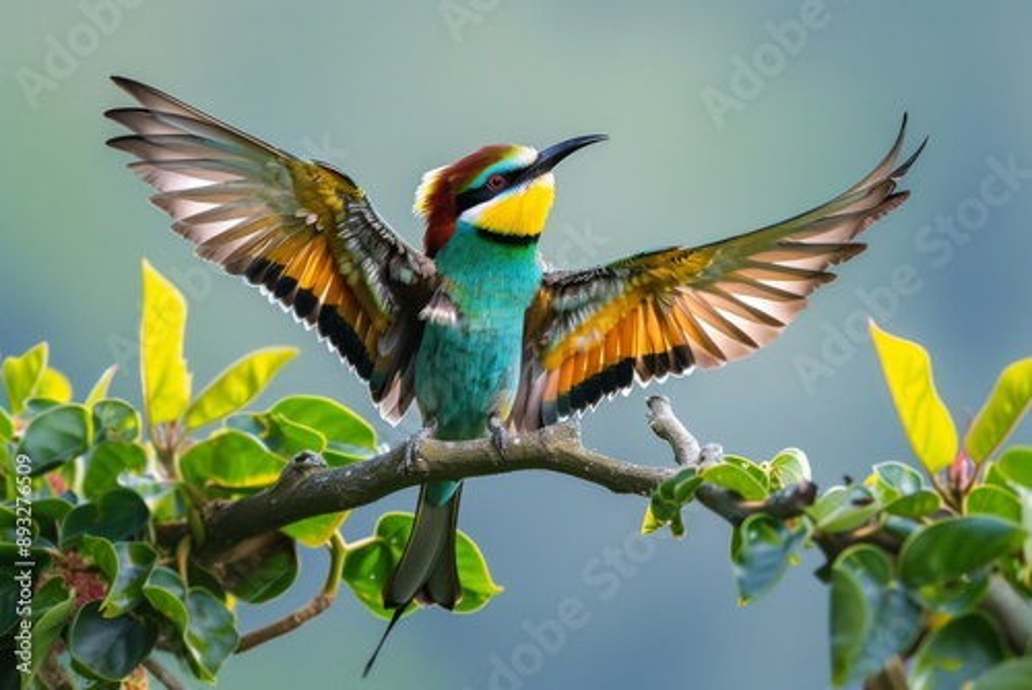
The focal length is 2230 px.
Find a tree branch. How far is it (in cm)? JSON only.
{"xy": [467, 463], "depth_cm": 64.3}
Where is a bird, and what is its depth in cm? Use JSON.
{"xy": [477, 288], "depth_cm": 87.8}
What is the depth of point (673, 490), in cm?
58.3
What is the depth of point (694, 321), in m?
0.839
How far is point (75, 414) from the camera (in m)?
0.691
